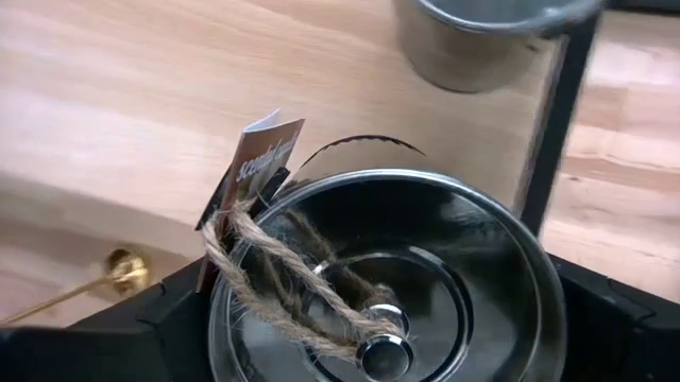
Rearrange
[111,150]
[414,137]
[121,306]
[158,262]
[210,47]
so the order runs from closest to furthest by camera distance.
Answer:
[121,306]
[414,137]
[210,47]
[111,150]
[158,262]

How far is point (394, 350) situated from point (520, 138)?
15.3cm

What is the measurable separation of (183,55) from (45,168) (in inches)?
5.38

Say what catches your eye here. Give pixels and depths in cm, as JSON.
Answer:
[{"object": "silver cup", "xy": [383, 277], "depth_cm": 7.8}]

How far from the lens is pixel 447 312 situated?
8.1 centimetres

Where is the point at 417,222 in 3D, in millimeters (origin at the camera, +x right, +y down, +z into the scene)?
(15, 6, 76)

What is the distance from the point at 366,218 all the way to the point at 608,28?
13.64 inches

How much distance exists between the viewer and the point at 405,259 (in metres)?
0.078

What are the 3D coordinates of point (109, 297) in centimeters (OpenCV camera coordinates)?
(-29.7, 13.1, 42.5)

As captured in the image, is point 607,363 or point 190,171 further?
point 190,171

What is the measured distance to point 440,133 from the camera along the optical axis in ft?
0.621

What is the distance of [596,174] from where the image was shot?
0.307 metres

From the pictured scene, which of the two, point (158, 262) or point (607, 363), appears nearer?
point (607, 363)

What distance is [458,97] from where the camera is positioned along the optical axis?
0.186 meters

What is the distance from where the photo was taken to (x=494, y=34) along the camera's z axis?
0.105 m

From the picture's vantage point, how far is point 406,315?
0.079 m

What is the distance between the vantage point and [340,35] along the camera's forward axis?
0.196 metres

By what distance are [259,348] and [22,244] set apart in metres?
0.549
